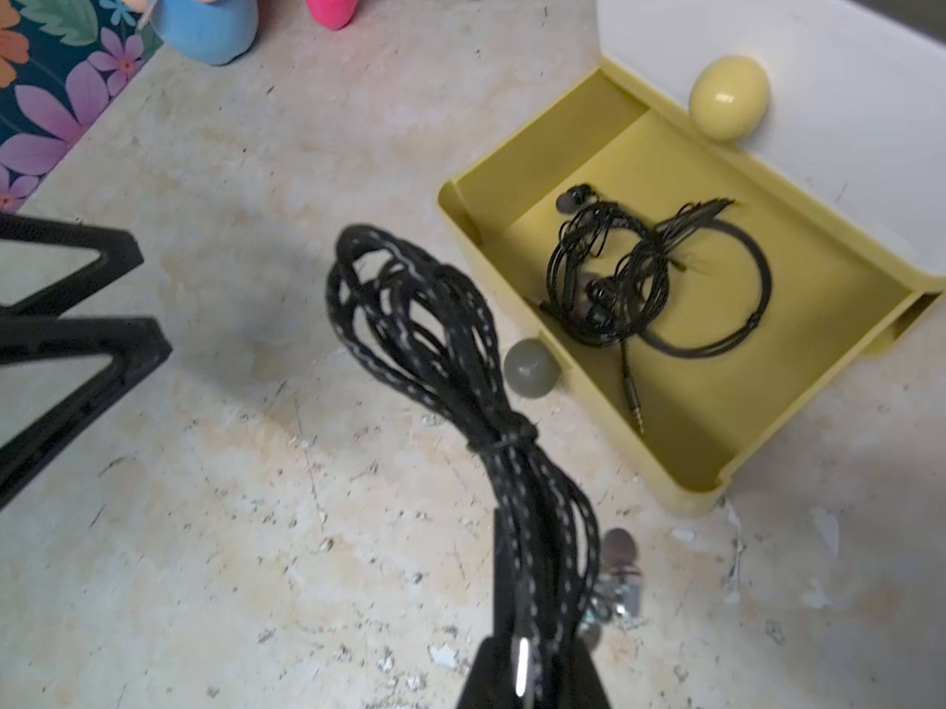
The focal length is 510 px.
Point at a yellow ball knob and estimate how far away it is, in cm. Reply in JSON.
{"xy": [729, 92], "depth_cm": 18.7}
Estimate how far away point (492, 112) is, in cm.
36.6
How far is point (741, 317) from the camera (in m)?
0.270
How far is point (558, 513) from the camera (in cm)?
8.7
